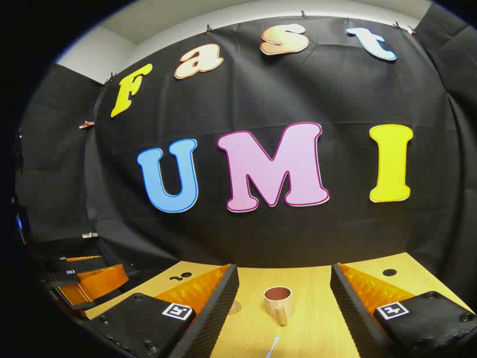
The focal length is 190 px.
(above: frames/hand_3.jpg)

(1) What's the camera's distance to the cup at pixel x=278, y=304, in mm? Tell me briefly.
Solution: Estimated at 341 millimeters.
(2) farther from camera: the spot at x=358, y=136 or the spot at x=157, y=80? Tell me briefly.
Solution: The spot at x=157, y=80, I'd say.
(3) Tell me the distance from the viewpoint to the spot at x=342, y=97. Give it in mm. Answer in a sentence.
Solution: The camera is 494 millimeters from the spot at x=342, y=97.
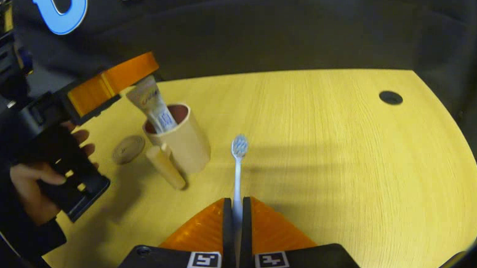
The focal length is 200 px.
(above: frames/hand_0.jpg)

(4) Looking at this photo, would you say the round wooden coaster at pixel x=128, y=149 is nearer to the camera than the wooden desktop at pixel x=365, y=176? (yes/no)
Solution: No.
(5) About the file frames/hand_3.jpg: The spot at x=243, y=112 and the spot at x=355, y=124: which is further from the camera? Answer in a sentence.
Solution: The spot at x=243, y=112 is further.
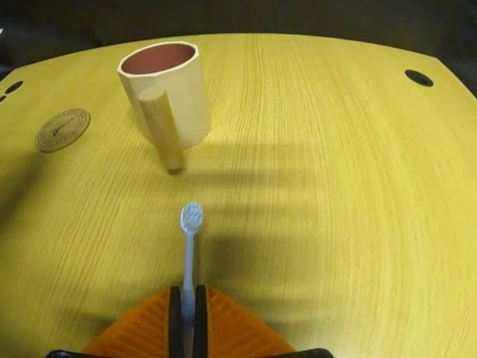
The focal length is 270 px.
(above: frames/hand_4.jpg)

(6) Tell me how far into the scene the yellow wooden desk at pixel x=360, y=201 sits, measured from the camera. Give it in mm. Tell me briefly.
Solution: Somewhere near 229 millimeters.
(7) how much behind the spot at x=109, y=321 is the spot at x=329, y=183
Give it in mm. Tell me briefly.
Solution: Around 78 millimeters, I think.
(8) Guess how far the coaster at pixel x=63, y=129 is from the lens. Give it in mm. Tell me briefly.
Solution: 308 millimeters from the camera.
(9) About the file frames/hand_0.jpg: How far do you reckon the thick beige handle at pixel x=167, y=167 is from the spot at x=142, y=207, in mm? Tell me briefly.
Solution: Roughly 112 millimeters.
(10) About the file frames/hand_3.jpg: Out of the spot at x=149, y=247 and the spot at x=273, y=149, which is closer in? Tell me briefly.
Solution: Going with the spot at x=273, y=149.
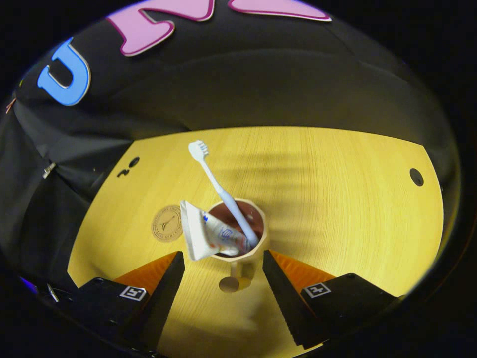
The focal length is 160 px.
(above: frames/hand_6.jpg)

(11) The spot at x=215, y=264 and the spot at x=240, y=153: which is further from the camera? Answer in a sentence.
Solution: That's the spot at x=240, y=153.
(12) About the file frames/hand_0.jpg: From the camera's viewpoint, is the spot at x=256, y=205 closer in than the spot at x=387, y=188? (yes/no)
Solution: Yes.
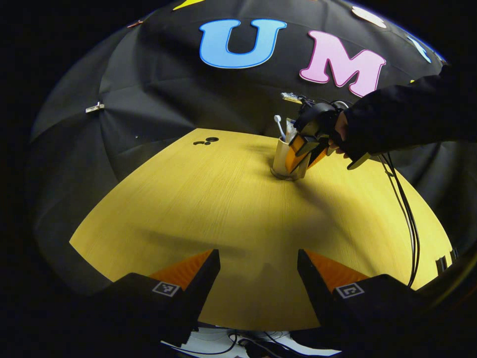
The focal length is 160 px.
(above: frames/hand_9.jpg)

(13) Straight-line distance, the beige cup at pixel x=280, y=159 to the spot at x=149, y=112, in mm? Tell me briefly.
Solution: 628 millimeters or so.
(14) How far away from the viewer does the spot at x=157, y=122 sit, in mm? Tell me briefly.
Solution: Maybe 634 millimeters.
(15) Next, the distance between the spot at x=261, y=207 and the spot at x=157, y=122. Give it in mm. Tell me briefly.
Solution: roughly 644 millimeters
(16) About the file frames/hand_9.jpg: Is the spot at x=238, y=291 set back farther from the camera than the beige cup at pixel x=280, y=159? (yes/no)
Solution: No.
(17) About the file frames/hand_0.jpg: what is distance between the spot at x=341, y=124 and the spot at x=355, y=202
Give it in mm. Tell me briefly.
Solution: Looks like 157 millimeters.
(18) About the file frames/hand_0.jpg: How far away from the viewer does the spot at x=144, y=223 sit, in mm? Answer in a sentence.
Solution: The depth is 246 millimeters.
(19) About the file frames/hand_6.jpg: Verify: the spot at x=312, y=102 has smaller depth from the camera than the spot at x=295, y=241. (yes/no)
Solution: No.
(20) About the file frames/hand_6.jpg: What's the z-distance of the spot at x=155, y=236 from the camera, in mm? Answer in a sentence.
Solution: I'd say 281 millimeters.
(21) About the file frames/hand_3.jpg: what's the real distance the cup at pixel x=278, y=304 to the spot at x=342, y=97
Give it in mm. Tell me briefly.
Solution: Around 720 millimeters.
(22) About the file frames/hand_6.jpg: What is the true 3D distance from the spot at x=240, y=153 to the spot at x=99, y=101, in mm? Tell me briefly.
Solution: Close to 440 millimeters.
